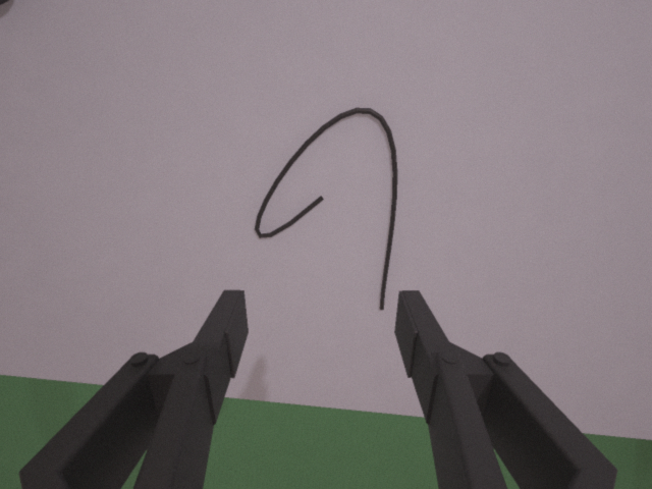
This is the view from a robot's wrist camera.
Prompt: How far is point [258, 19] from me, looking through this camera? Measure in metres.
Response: 0.325 metres

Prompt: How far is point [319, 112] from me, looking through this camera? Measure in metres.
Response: 0.359 metres

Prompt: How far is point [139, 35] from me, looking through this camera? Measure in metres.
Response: 0.328 metres

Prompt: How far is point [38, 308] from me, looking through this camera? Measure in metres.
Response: 0.452 metres

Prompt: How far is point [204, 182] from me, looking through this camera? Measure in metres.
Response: 0.387 metres

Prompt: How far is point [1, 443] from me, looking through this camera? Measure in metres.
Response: 1.504 metres

